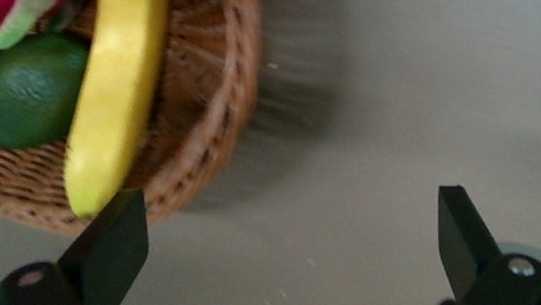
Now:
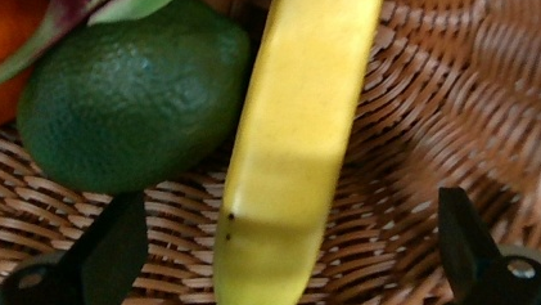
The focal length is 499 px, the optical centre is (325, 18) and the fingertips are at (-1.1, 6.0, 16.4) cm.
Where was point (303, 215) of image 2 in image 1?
[108, 142]
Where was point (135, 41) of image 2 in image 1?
[17, 61]
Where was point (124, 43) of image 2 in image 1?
[11, 62]
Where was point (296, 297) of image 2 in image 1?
[107, 187]
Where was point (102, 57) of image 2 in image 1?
[1, 71]
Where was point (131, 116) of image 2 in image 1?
[18, 100]
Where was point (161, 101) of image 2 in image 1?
[32, 91]
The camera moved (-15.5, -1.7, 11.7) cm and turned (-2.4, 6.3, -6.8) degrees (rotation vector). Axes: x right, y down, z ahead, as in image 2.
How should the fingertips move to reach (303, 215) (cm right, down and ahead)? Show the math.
Same point in image 1: (108, 142)
Lens distortion: small
Corrected for the turn = (108, 142) rotated by (2.4, -6.3, 6.8) degrees = (29, 95)
Shift in x = 29 − 303 = -274 px
Pixels from centre = 29 − 325 = -296 px
Depth = (focal length × move right − pixels from centre × move ahead) ÷ shift = (499 × (-15.5) − (-296) × 11.7) ÷ (-274) = (-7734.5 − (-3463.2)) ÷ (-274) = -4271.3 ÷ (-274) = 15.6 cm
Right of the camera = (x − centre x) × depth ÷ focal length = (303 − 325) × 15.6 ÷ 499 = -0.7 cm
Down from the camera = (y − centre y) × depth ÷ focal length = (215 − 18) × 15.6 ÷ 499 = 6.2 cm
Offset = (right, down, depth) − fingertips = (-0.7, 6.2, 15.6) − (-1.1, 6.0, 16.4) = (0.4, 0.2, -0.8) cm
Between the fingers? yes
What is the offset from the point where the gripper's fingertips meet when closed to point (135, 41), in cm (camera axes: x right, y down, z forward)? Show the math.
Same point in image 1: (17, 61)
Lens distortion: small
Corrected for the turn = (17, 61) rotated by (2.4, -6.3, 6.8) degrees = (-66, 0)
Shift in x = -66 − 135 = -201 px
Pixels from centre = -66 − 325 = -391 px
Depth = (focal length × move right − pixels from centre × move ahead) ÷ shift = (499 × (-15.5) − (-391) × 11.7) ÷ (-201) = (-7734.5 − (-4574.7)) ÷ (-201) = -3159.8 ÷ (-201) = 15.7 cm
Right of the camera = (x − centre x) × depth ÷ focal length = (135 − 325) × 15.7 ÷ 499 = -6.0 cm
Down from the camera = (y − centre y) × depth ÷ focal length = (41 − 18) × 15.7 ÷ 499 = 0.7 cm
Offset = (right, down, depth) − fingertips = (-6.0, 0.7, 15.7) − (-1.1, 6.0, 16.4) = (-4.9, -5.3, -0.7) cm
Between the fingers? no
